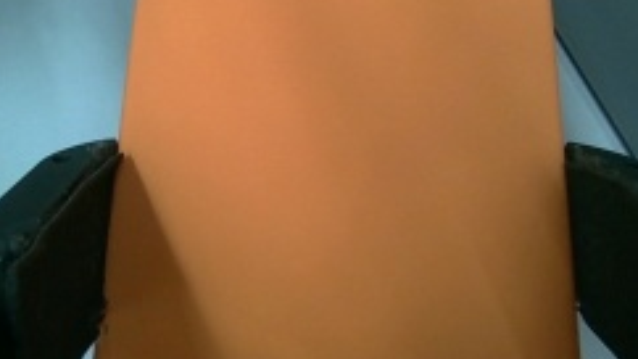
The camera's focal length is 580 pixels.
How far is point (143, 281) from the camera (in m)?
0.080
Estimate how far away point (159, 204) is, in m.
0.083
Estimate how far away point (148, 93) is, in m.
0.086
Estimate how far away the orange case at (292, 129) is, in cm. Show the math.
Physical size ~ 6.4 cm
Opposite edges: (122, 129), (560, 129)
Size in pixels = 560 - 122 = 438 px
Distance = focal length * physical size / size in pixels = 580 * 6.4 / 438 = 8.5 cm
